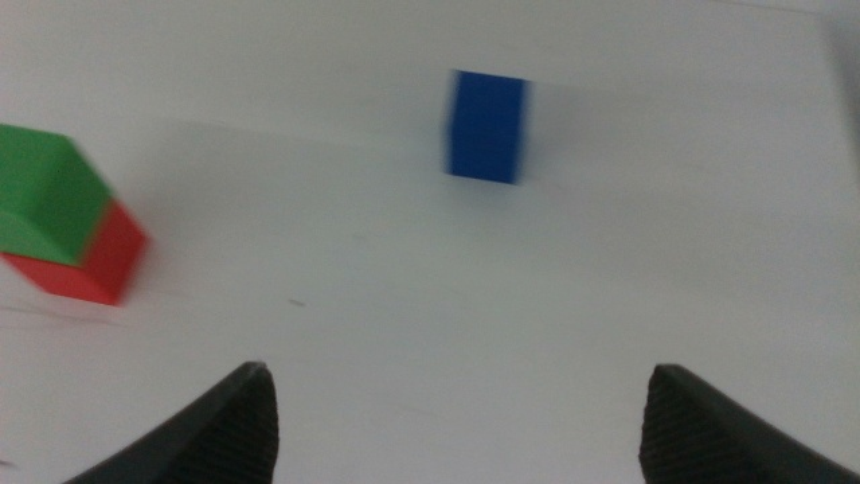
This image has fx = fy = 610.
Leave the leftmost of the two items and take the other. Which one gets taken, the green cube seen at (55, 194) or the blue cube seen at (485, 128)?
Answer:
the blue cube
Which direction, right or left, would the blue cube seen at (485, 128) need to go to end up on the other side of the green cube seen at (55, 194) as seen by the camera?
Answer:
left
